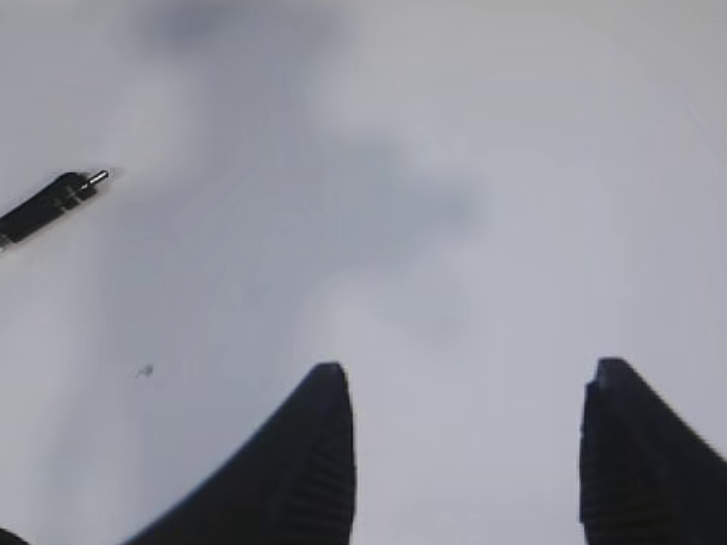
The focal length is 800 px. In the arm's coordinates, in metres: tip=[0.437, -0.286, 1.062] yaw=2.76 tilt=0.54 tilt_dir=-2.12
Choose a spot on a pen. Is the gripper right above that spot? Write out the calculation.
Pen: at (73, 187)
Where the gripper would land: (395, 328)
Gap right in the image ~ -0.152 m
Gap up in the image ~ 0.067 m
Image right, in the arm's axes = (cos(yaw), sin(yaw)) = (cos(2.76), sin(2.76)) = (-0.928, 0.372)
Image up, in the arm's axes = (-sin(yaw), cos(yaw)) = (-0.372, -0.928)
Move = gap right * image right + gap up * image up = -0.152 * (-0.928, 0.372) + 0.067 * (-0.372, -0.928) = (0.116, -0.119) m
Target = tip + move = (0.437, -0.286) + (0.116, -0.119) = (0.553, -0.405) m
Distance to move = sqrt(0.116**2 + (-0.119)**2) = 0.166 m
Lined up (within 0.02 m)? 0.166 >= 0.02, so no
